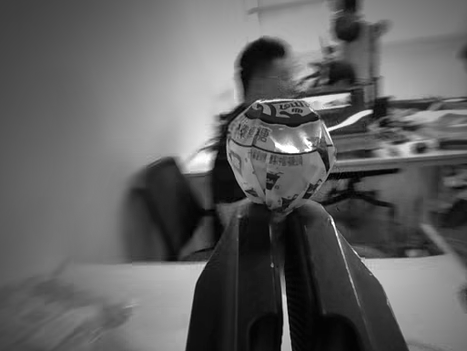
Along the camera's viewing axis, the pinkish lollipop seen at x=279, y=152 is 0.08 metres out.
